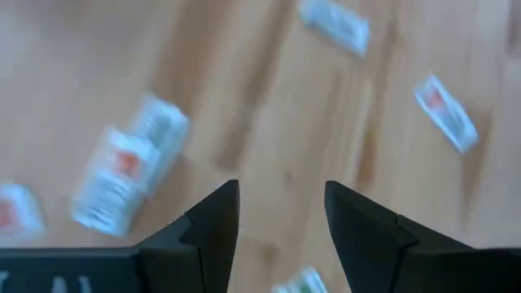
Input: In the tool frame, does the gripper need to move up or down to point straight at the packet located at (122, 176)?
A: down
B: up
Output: A: down
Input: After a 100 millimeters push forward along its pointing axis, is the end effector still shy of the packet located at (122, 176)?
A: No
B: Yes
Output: A: No
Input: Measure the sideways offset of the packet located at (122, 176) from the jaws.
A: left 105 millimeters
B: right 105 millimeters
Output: A: left 105 millimeters
